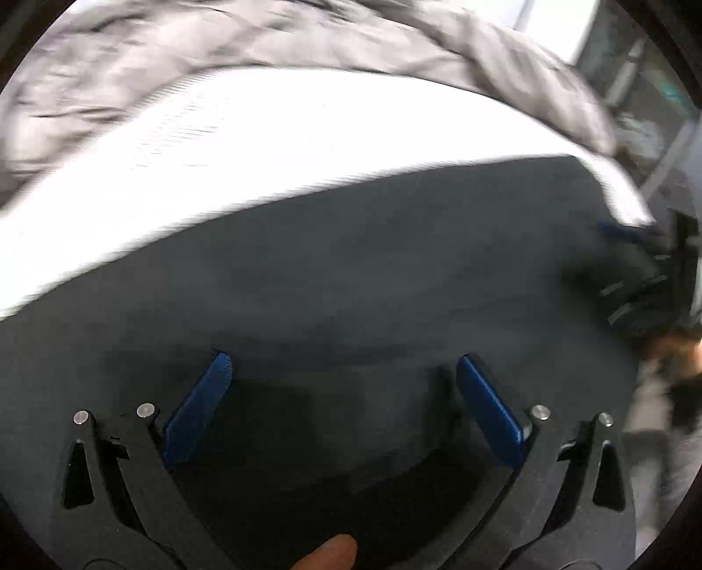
- What's the camera's distance to pixel <486, 69>, in cm? Roughly is fine. Return JSON.
- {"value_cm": 45}
- Which one is more distant from the lens: pixel <372, 54> or pixel <493, 398>? Return JSON.
- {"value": "pixel <372, 54>"}
- Give me the depth of pixel <454, 59>. (in cm) Roughly is fine. Return JSON.
- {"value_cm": 46}
- Let me know the depth of pixel <430, 56>. (in cm) Roughly is fine. Return JSON.
- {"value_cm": 46}
- farther from camera: pixel <431, 54> than pixel <185, 422>? Return JSON.
- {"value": true}
